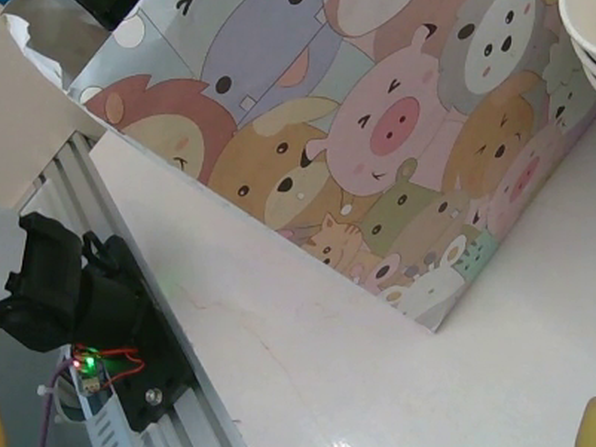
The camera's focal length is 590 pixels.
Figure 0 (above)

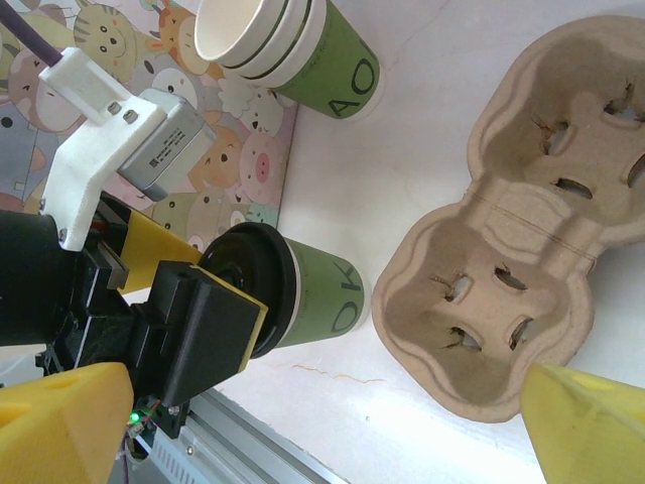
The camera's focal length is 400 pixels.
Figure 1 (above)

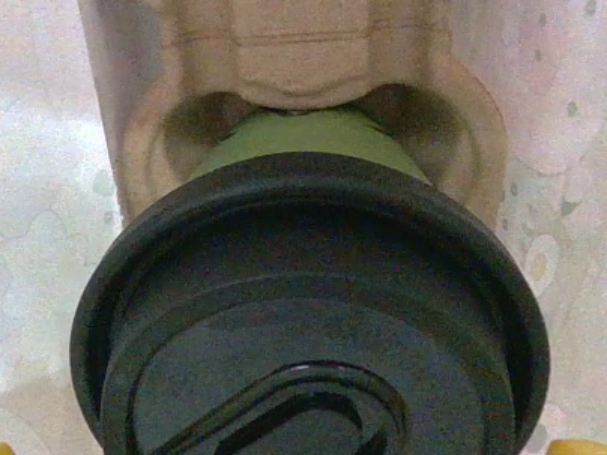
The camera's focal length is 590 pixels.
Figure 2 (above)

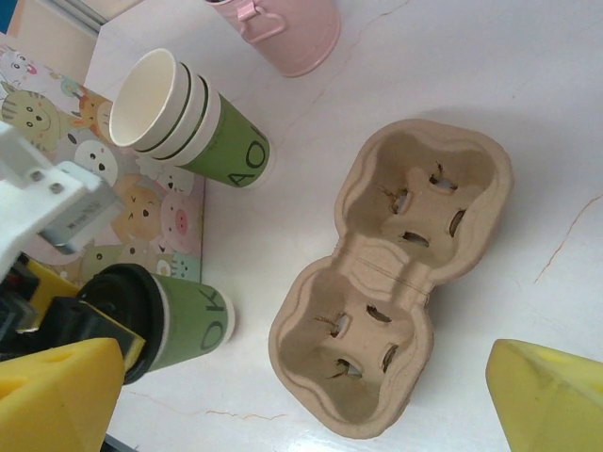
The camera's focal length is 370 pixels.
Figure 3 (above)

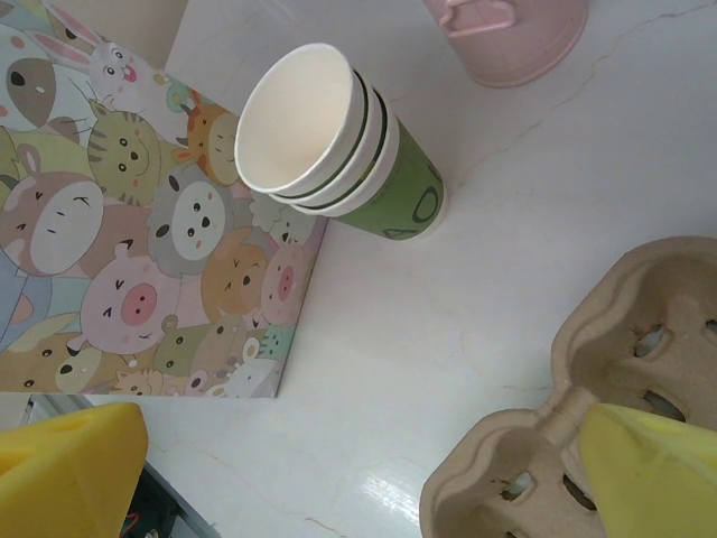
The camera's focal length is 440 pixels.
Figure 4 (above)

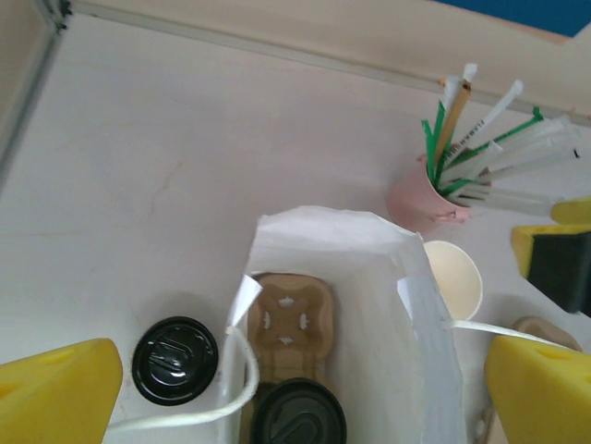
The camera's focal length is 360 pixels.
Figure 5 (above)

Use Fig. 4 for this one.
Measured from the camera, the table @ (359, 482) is 32.4 cm away.
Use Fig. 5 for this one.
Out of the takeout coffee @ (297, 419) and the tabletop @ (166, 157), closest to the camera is the takeout coffee.
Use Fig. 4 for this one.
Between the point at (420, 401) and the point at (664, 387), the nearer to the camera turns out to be the point at (664, 387).
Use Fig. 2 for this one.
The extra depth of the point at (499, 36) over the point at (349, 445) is 9.2 cm.
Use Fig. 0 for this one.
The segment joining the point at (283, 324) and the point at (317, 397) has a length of 6.2 cm.
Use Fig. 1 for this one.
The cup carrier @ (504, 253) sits 20.7 cm from the camera.
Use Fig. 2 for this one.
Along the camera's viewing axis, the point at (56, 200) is 21.0 cm out.
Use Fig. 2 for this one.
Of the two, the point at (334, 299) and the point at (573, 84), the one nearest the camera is the point at (334, 299).
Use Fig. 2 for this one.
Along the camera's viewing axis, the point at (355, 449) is 9.8 cm out.
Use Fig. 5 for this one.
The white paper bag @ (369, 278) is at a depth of 33.7 cm.
